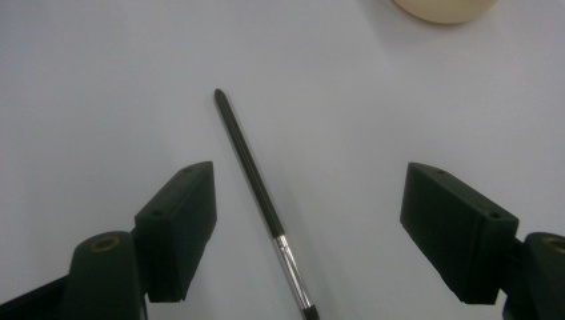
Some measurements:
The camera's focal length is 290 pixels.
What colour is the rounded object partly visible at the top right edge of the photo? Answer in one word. Beige
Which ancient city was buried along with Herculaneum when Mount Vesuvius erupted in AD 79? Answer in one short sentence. The city of Pompeii was buried by the eruption.
The spot at (520, 46) is further than the spot at (259, 91) by how much (m)? Number only. 0.04
I'd like to know how much farther the spot at (468, 91) is than the spot at (103, 226) from where the camera is. Give it in m. Number only. 0.05
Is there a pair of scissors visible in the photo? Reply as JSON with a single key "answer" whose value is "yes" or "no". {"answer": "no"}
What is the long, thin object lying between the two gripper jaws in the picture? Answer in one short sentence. It is a thin brush with a metal band.
does the spot at (65, 263) exceed 0.23 meters in distance from the camera No
